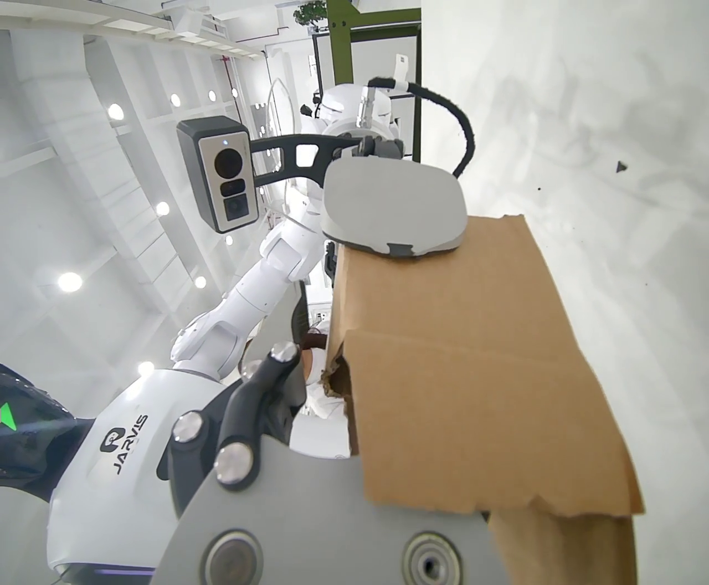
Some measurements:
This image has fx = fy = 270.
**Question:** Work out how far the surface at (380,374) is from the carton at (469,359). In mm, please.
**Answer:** 25

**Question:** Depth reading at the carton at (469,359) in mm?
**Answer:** 71

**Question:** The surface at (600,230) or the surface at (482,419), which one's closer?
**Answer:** surface at (482,419)

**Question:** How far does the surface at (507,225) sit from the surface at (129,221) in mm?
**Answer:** 4903

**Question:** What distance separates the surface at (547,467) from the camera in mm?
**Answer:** 55

